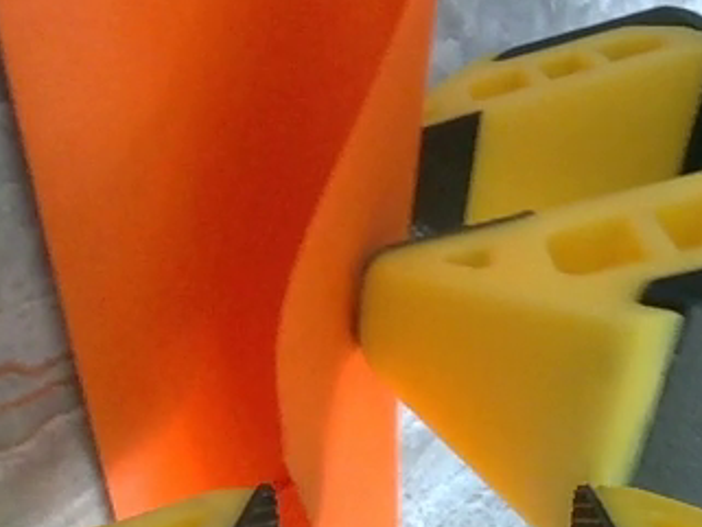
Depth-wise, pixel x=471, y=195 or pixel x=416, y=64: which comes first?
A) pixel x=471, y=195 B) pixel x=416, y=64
B
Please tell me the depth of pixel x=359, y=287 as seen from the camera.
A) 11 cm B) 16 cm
A
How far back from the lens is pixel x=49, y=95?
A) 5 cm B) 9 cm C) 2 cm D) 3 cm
B
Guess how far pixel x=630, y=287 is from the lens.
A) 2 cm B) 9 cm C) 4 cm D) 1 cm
B
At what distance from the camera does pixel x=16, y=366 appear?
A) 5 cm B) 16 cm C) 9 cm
C
